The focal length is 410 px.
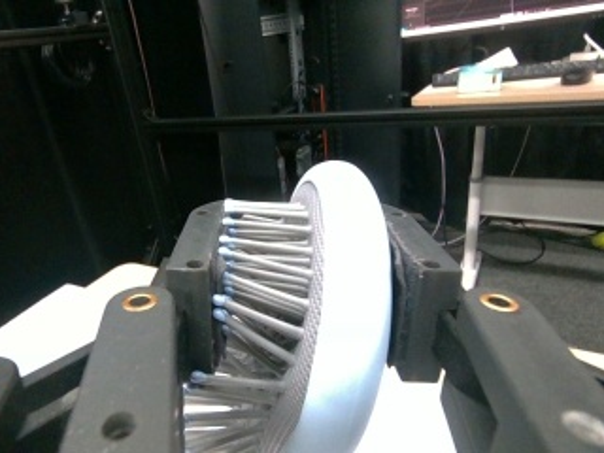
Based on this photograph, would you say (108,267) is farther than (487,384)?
Yes

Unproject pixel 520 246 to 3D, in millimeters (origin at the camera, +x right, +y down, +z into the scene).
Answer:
(941, 86, 1872)

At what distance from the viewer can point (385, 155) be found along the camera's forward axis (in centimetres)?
167.6

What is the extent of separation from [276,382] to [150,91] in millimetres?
1440

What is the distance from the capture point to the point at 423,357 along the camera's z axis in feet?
0.27

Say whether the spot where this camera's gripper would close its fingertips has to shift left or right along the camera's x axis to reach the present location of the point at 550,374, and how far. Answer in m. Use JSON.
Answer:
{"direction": "right", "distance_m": 0.036}

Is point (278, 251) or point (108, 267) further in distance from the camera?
point (108, 267)

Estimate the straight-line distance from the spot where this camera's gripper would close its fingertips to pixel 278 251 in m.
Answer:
0.01

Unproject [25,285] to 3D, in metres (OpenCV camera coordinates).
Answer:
(-0.835, 0.180, 1.160)

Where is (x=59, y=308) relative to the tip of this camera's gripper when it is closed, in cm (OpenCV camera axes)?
(-30.3, 9.7, 37.5)

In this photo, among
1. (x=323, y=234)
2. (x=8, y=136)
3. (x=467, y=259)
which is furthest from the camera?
(x=467, y=259)

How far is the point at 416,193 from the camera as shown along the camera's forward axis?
1.72 m

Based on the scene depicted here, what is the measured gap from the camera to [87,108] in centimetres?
128.0

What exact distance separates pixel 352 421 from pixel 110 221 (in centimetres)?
152.2

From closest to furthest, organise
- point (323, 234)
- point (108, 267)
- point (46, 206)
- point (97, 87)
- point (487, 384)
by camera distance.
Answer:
point (487, 384) → point (323, 234) → point (46, 206) → point (97, 87) → point (108, 267)

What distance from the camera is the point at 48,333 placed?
0.45m

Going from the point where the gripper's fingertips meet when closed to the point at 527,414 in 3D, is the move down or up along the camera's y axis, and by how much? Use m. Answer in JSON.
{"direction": "down", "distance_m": 0.017}

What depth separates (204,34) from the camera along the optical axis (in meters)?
1.22

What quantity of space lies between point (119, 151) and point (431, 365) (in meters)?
1.52

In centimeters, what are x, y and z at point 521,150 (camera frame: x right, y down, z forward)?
(81.3, -28.5, 160.4)

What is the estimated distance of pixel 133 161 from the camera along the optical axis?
55.68 inches

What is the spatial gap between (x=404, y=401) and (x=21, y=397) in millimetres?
319

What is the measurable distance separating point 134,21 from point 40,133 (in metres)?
0.45

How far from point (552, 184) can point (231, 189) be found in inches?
43.21

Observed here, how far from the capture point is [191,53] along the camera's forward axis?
1248mm

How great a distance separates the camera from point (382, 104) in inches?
61.18

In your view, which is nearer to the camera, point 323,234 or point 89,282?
point 323,234
